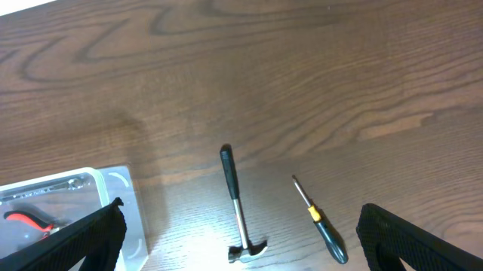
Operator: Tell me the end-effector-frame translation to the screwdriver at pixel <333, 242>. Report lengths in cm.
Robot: right 14.3 / down 23.6 / forward 20.2
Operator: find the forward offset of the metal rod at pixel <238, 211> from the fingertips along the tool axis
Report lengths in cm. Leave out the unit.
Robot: 23.6
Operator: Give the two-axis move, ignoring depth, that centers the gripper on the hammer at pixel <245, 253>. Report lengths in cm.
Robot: right 0.9 / down 26.4
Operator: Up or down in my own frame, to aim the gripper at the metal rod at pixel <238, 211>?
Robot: down
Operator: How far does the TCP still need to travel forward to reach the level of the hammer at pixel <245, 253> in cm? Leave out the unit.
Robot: 20.4
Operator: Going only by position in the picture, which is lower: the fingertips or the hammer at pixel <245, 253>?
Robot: the hammer at pixel <245, 253>
